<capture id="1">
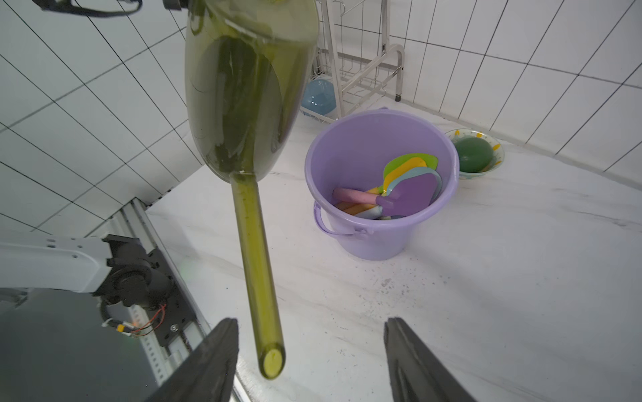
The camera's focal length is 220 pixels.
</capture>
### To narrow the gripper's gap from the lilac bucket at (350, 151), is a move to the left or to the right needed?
right

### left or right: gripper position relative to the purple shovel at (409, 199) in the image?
left

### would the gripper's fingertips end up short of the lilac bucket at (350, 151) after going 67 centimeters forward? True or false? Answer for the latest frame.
False.

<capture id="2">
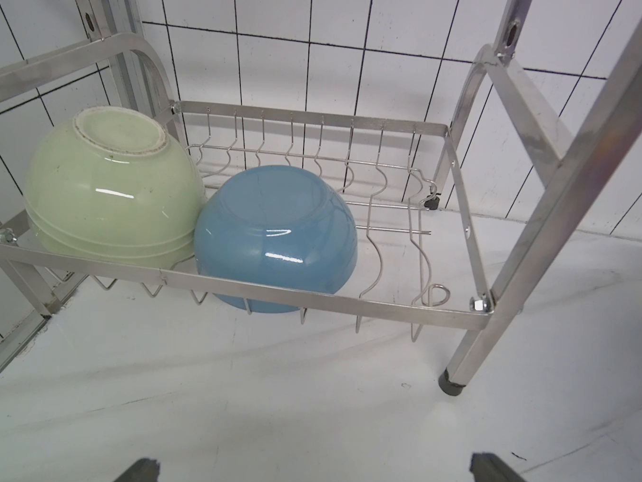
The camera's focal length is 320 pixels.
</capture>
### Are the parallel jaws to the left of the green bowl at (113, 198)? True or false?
False.

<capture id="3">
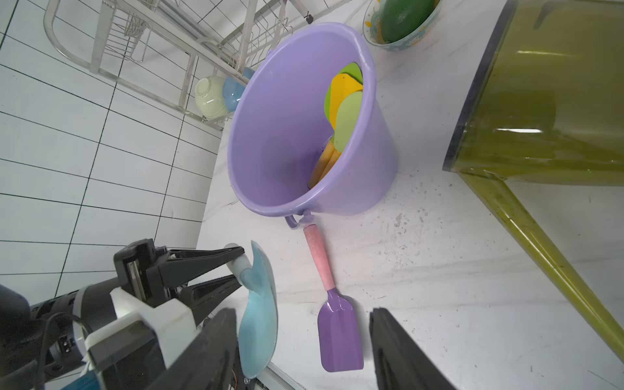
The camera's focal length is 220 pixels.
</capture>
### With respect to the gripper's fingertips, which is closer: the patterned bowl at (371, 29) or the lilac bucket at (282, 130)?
lilac bucket

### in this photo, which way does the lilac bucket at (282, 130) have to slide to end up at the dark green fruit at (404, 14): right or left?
right

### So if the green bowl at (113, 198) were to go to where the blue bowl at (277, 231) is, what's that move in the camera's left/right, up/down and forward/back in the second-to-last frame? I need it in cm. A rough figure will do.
right by 9, down by 2 and forward by 0

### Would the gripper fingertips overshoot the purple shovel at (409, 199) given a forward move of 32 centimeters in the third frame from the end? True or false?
True.

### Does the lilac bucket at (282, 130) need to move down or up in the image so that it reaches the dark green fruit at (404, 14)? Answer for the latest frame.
up

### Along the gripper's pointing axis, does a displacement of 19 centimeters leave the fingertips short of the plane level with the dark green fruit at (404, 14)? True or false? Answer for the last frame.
True.

